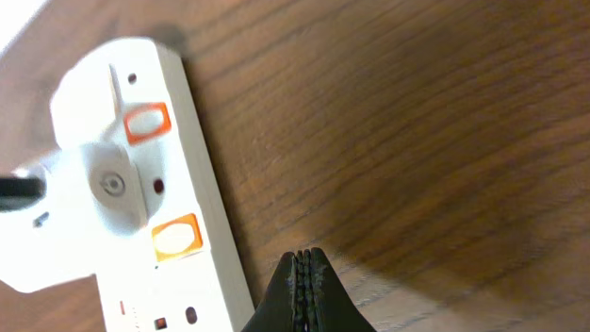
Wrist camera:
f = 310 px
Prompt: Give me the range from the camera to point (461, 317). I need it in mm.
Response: Approximately 103 millimeters.

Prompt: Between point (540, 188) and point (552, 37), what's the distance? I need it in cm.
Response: They're about 5 centimeters apart.

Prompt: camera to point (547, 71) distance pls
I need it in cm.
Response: I'd say 10 centimeters.

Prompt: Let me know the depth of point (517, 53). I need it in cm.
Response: 10 centimeters from the camera.

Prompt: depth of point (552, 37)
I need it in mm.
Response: 97 millimeters, roughly.

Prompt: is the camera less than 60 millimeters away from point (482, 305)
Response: No.

